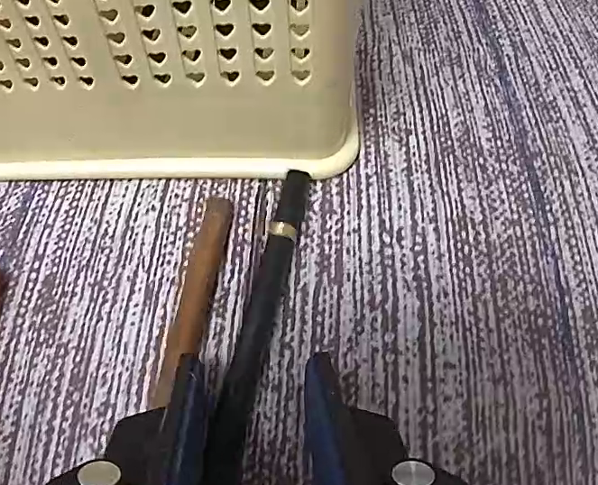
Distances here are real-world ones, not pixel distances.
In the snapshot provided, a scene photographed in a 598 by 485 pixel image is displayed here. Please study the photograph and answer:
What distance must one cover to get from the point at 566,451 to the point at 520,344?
3.1cm

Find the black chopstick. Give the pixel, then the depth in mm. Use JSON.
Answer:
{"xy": [266, 295], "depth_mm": 140}

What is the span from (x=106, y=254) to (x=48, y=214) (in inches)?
1.08

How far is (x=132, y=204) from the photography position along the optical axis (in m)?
0.161

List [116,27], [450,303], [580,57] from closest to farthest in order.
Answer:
[116,27], [450,303], [580,57]

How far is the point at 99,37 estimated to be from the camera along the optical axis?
12.2 centimetres

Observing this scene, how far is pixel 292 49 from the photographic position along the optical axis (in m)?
0.128

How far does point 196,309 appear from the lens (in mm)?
139

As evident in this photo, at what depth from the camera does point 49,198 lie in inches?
6.44

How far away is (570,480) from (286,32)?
127 millimetres

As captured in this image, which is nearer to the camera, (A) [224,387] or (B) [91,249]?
(A) [224,387]

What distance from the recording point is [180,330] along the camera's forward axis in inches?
5.34

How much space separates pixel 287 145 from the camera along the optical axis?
6.18 inches

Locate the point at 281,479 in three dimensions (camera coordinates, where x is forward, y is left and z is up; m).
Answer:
(0.118, 0.003, -0.054)

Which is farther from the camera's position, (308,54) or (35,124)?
(35,124)

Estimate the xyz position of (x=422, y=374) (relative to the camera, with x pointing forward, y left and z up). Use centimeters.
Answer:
(13.1, -3.0, -3.2)

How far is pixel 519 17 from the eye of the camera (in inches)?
8.27

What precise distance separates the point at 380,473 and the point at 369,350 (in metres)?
0.054
